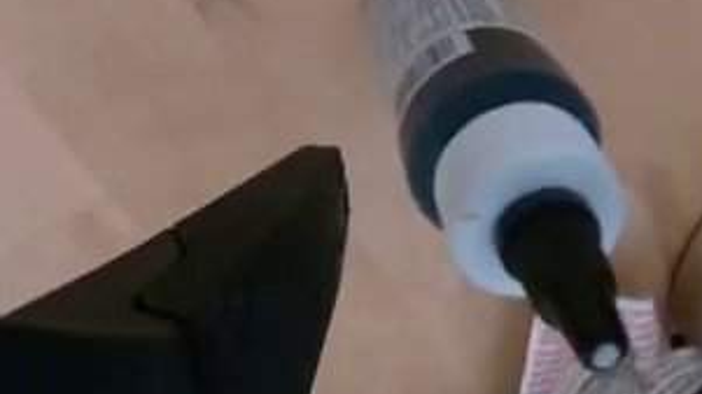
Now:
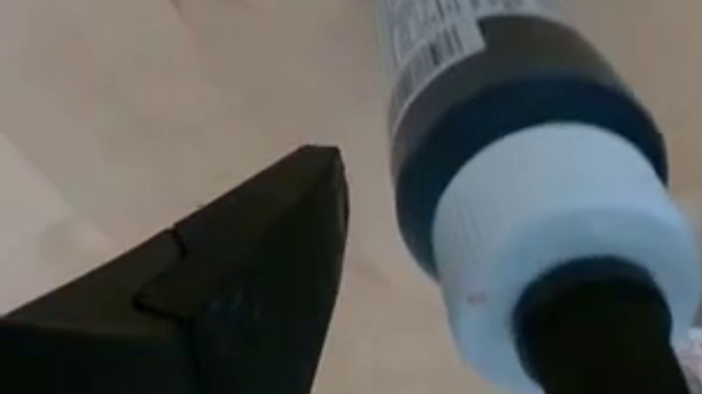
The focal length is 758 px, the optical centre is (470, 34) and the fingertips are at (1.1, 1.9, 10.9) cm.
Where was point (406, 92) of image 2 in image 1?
[413, 82]
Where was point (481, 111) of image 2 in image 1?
[469, 96]
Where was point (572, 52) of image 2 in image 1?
[536, 55]
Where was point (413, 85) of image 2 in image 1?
[418, 76]
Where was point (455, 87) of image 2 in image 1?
[450, 78]
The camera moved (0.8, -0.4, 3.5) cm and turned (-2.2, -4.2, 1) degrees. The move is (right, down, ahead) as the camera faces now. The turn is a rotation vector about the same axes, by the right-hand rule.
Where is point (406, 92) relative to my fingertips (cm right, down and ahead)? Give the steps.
Match in image 1: (413, 82)
Lens distortion: small
Without the rotation = (413, 82) rotated by (2.2, 4.2, -1) degrees = (469, 53)
Disparity in x = 469 − 406 = 63 px
Pixels from centre = 469 − 470 = -1 px
Depth = (focal length × move right − pixels from centre × move ahead) / disparity = (758 × 0.8 − (-1) × 3.5) / 63 = (606.4 − (-3.5)) / 63 = 609.9 / 63 = 9.7 cm
Right of the camera = (x − centre x) × depth / focal length = (406 − 470) × 9.7 / 758 = -0.8 cm
Down from the camera = (y − centre y) × depth / focal length = (92 − 34) × 9.7 / 758 = 0.7 cm
Offset = (right, down, depth) − fingertips = (-0.8, 0.7, 9.7) − (1.1, 1.9, 10.9) = (-1.9, -1.2, -1.2) cm
Between the fingers? maybe
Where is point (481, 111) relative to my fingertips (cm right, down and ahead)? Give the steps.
Match in image 1: (469, 96)
Lens distortion: small
Without the rotation = (469, 96) rotated by (2.2, 4.2, -1) degrees = (525, 66)
Disparity in y = 66 − 111 = -45 px
Pixels from centre = 66 − 34 = 32 px
Depth = (focal length × move down − pixels from centre × move ahead) / disparity = (758 × (-0.4) − 32 × 3.5) / (-45) = (-303.2 − 112) / (-45) = -415.2 / (-45) = 9.2 cm
Right of the camera = (x − centre x) × depth / focal length = (481 − 470) × 9.2 / 758 = 0.1 cm
Down from the camera = (y − centre y) × depth / focal length = (111 − 34) × 9.2 / 758 = 0.9 cm
Offset = (right, down, depth) − fingertips = (0.1, 0.9, 9.2) − (1.1, 1.9, 10.9) = (-1.0, -1.0, -1.7) cm
Between the fingers? maybe
